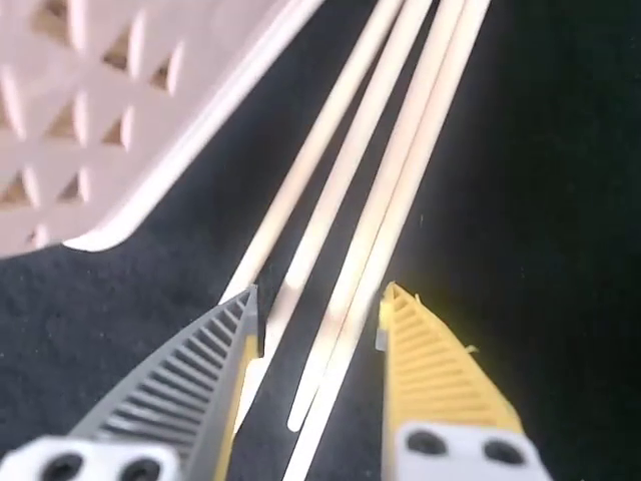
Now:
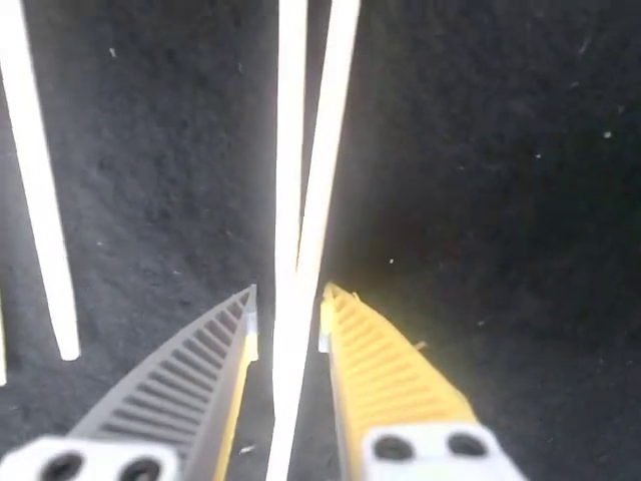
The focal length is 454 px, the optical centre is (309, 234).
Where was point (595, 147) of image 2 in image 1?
out of view
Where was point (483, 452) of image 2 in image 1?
on the gripper
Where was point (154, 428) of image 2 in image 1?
on the gripper
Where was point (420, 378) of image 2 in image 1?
on the gripper
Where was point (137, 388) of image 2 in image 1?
on the gripper
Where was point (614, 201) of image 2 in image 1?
out of view
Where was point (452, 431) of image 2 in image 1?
on the gripper
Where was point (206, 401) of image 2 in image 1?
on the gripper
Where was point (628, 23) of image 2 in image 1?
out of view
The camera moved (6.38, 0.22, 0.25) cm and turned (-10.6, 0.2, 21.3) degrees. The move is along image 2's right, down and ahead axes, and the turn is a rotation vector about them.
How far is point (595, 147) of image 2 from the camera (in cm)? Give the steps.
In image 1: out of view, so can't triangulate
Estimated depth ≈ 11.0 cm
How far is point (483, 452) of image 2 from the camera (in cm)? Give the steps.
In image 1: it moves with the camera, so can't triangulate
Estimated depth ≈ 7.4 cm
